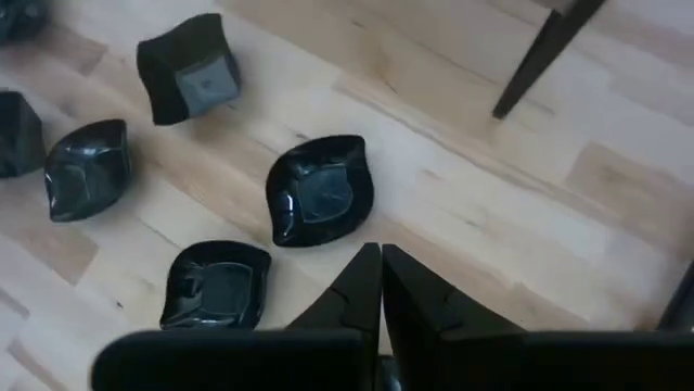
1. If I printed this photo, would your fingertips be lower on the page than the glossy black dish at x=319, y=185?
yes
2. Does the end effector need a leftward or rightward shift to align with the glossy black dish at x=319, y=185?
left
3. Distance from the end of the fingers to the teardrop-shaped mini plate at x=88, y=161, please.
33.4 cm
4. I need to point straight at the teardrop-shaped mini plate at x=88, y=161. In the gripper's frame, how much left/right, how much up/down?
left: 25.1 cm, then down: 2.7 cm
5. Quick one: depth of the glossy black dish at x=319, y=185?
29.0 cm
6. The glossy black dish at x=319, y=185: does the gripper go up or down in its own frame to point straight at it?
down
